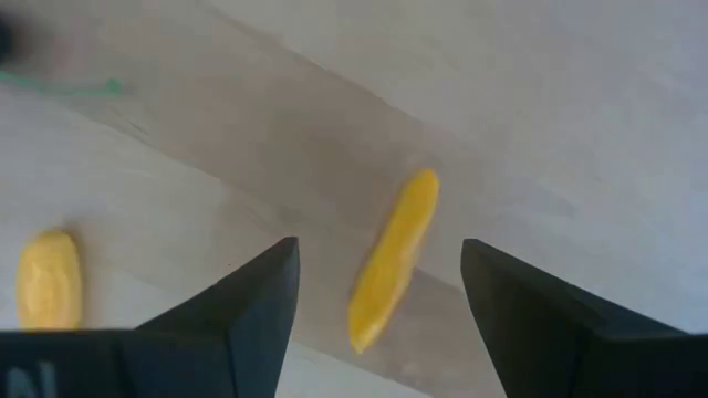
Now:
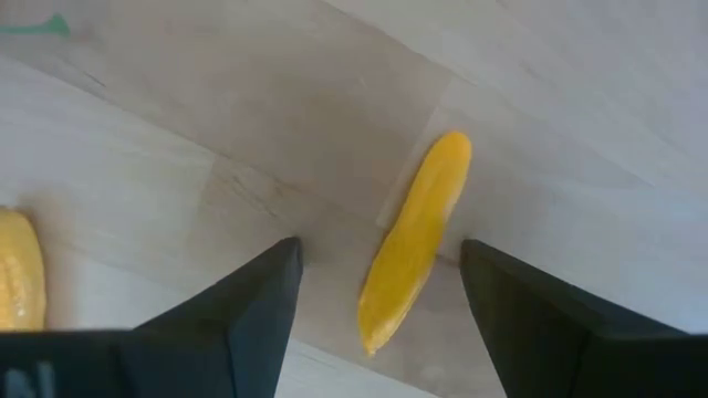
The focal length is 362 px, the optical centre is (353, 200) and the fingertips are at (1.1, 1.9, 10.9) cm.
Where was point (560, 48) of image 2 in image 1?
[505, 106]
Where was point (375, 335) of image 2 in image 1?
[362, 337]
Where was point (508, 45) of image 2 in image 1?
[465, 103]
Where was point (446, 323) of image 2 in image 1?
[422, 326]
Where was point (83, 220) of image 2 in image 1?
[116, 239]
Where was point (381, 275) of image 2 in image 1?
[367, 286]
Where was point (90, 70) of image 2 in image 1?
[134, 119]
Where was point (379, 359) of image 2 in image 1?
[366, 358]
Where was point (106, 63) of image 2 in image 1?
[148, 114]
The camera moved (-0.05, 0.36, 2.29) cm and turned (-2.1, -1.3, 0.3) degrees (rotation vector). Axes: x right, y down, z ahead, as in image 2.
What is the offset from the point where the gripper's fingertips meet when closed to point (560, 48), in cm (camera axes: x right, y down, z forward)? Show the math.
Match in image 1: (505, 106)
Lens distortion: small
With the camera's turn undone = (505, 106) rotated by (2.1, 1.3, -0.3) degrees = (516, 90)
Disparity in x = 516 - 560 = -44 px
Pixels from centre = 516 - 353 = 163 px
Depth = (focal length × move right - pixels from centre × move ahead) / disparity = (362 × (-0.05) - 163 × 2.29) / (-44) = (-18.1 - 373.27) / (-44) = -391.37 / (-44) = 8.9 cm
Right of the camera = (x - centre x) × depth / focal length = (560 - 353) × 8.9 / 362 = 5.1 cm
Down from the camera = (y - centre y) × depth / focal length = (48 - 200) × 8.9 / 362 = -3.7 cm
From the fingertips = (right, down, depth) - fingertips = (5.1, -3.7, 8.9) - (1.1, 1.9, 10.9) = (4.0, -5.6, -2.0) cm
Is that point where the fingertips would close? no
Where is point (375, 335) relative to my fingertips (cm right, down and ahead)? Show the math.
Match in image 1: (362, 337)
Lens distortion: small
With the camera's turn undone = (362, 337) rotated by (2.1, 1.3, -0.3) degrees = (371, 322)
Disparity in y = 322 - 335 = -13 px
Pixels from centre = 322 - 200 = 122 px
Depth = (focal length × move down - pixels from centre × move ahead) / disparity = (362 × 0.36 - 122 × 2.29) / (-13) = (130.32 - 279.38) / (-13) = -149.06 / (-13) = 11.5 cm
Right of the camera = (x - centre x) × depth / focal length = (375 - 353) × 11.5 / 362 = 0.7 cm
Down from the camera = (y - centre y) × depth / focal length = (335 - 200) × 11.5 / 362 = 4.3 cm
From the fingertips = (right, down, depth) - fingertips = (0.7, 4.3, 11.5) - (1.1, 1.9, 10.9) = (-0.4, 2.4, 0.6) cm
Is that point where the fingertips would close? no
